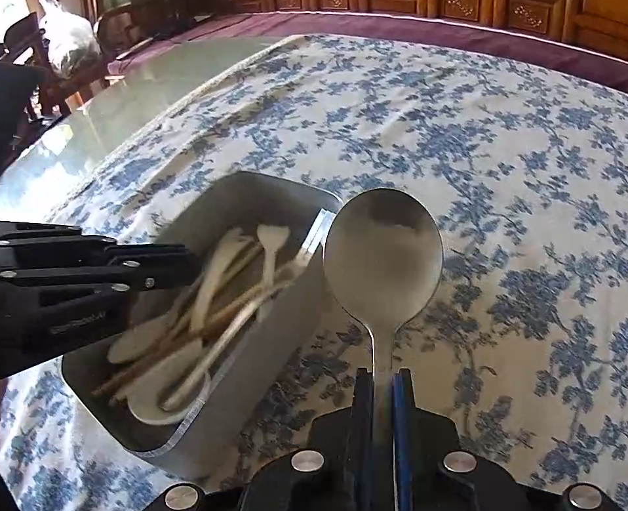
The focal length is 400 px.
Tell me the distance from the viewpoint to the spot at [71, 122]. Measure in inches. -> 27.9in
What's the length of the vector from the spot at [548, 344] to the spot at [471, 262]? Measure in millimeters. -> 86mm
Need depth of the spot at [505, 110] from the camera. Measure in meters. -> 0.425m
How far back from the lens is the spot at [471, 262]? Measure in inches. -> 11.1in
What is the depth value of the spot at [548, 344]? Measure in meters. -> 0.224m
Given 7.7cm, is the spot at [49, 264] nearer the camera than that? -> No
